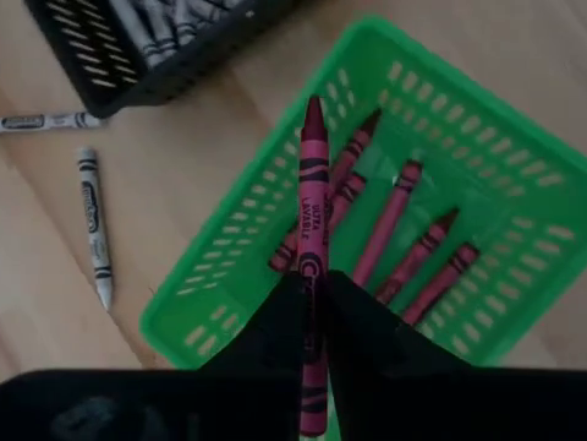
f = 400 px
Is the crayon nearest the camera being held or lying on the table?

It is being held up by the gripper.

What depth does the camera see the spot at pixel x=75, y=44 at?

6.8 inches

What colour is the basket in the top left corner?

Black

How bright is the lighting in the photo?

Rather dim

